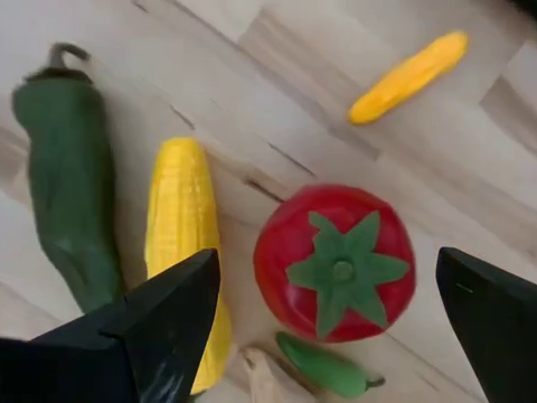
**Question:** If I add a logo on one half, which half makes it overlap the dark green pepper at [58, 105], left or right?
**Answer:** left

**Question:** To place a caption next to the yellow corn cob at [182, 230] inside the gap between the yellow corn cob and the gripper, should it sit to the left or right of the yellow corn cob?
**Answer:** right

**Question:** Which has fewer pixel columns between it and the image's right edge: the red toy tomato at [333, 259] or the yellow corn cob?
**Answer:** the red toy tomato

**Question:** If you pan a magnifier downward starting at the photo's top edge, which of the yellow corn cob or the dark green pepper at [58, 105] does it pass over first?
**Answer:** the dark green pepper

**Question:** When pixel columns are numbered from the right, which object has the smaller column index, the red toy tomato at [333, 259] or the dark green pepper at [58, 105]?
**Answer:** the red toy tomato

**Question:** After applying np.flipud to the image, which would appear higher, the dark green pepper at [58, 105] or the yellow corn cob?
**Answer:** the yellow corn cob

